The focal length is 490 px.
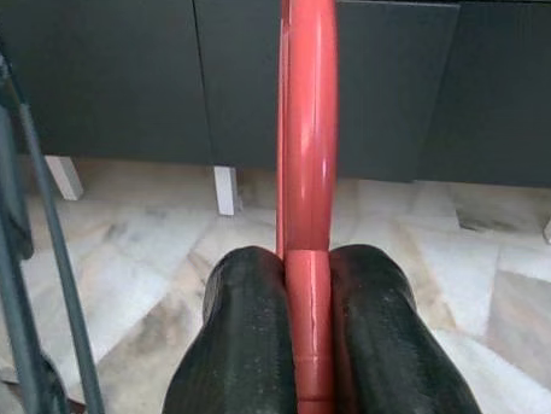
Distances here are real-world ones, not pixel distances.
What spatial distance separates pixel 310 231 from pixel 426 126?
77.8 centimetres

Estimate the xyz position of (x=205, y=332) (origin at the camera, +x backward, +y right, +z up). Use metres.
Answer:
(-0.069, -0.010, -0.018)

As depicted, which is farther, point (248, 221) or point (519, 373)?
point (248, 221)

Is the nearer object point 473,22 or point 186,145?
point 473,22

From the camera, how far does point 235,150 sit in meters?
0.888

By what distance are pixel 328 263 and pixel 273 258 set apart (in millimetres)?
10

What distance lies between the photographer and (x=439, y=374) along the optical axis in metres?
0.061

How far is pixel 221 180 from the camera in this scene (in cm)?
102.8

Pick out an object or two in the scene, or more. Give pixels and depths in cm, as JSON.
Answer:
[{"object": "red bar", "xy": [309, 132], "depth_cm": 8.9}]

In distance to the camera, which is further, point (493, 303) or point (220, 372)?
point (493, 303)

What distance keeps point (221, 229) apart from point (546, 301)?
674 mm

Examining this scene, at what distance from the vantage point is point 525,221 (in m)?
1.097

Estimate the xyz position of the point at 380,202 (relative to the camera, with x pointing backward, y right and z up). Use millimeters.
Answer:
(-1142, 241, 9)

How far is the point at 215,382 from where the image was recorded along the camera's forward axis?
5.9 centimetres

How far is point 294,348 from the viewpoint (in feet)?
0.256

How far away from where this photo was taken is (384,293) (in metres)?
0.075

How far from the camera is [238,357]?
6.2cm
